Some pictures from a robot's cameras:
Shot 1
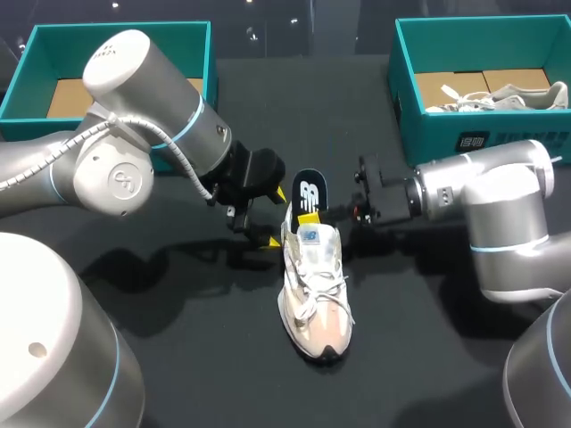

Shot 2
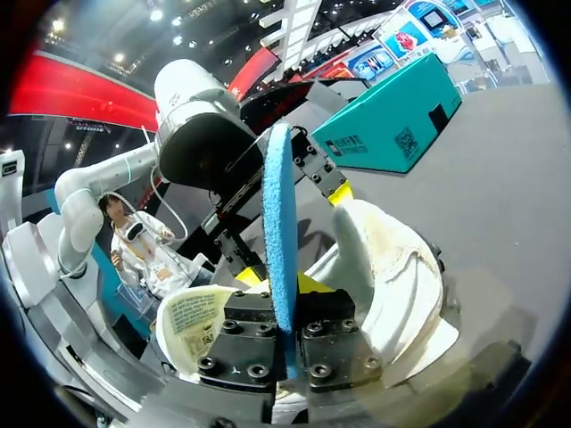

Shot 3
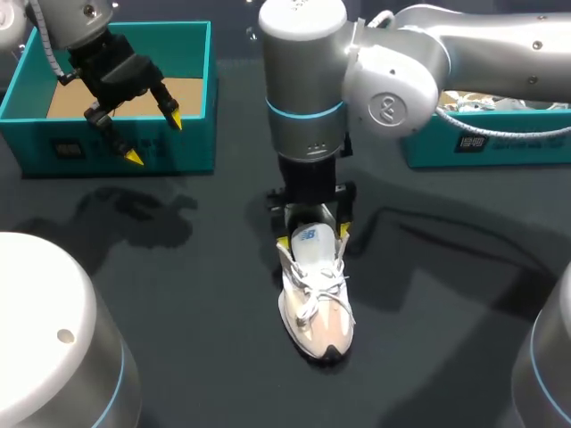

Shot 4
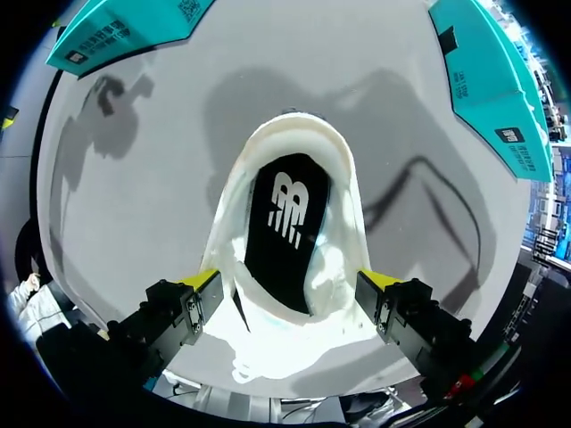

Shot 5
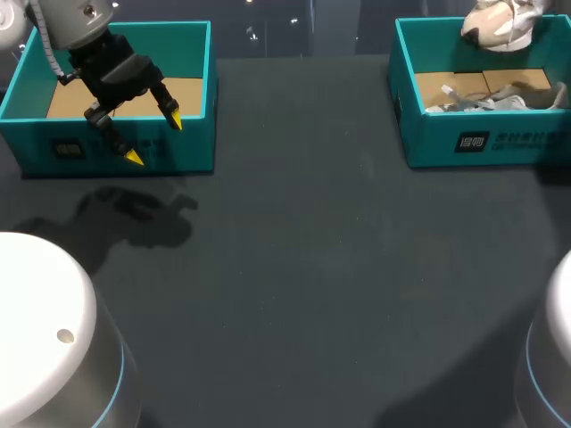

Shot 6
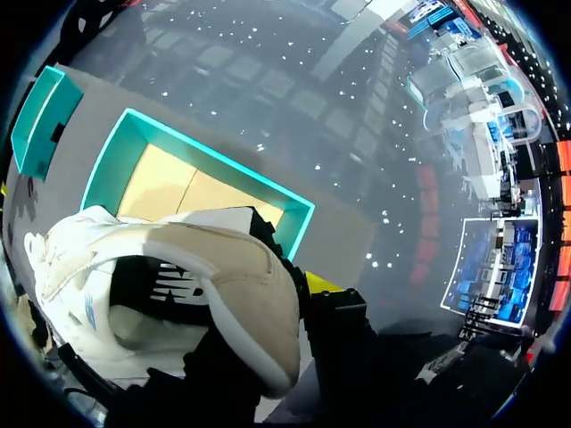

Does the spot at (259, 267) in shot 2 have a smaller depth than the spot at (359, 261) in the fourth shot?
Nope

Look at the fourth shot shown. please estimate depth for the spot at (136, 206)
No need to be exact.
Around 184 millimetres

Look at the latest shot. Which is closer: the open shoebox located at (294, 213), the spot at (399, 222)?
The open shoebox located at (294, 213)

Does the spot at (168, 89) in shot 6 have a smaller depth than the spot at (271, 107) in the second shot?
Yep

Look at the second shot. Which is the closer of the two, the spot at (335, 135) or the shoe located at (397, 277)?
The shoe located at (397, 277)

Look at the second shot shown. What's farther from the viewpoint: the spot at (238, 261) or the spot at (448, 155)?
The spot at (448, 155)

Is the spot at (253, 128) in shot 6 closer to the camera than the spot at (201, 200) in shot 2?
Yep

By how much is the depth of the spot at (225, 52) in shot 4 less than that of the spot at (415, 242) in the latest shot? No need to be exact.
421 millimetres

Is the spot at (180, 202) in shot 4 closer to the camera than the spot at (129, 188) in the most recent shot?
Yep

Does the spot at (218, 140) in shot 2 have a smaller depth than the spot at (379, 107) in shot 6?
Yep

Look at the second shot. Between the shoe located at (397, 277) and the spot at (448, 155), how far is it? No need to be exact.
Around 274 millimetres

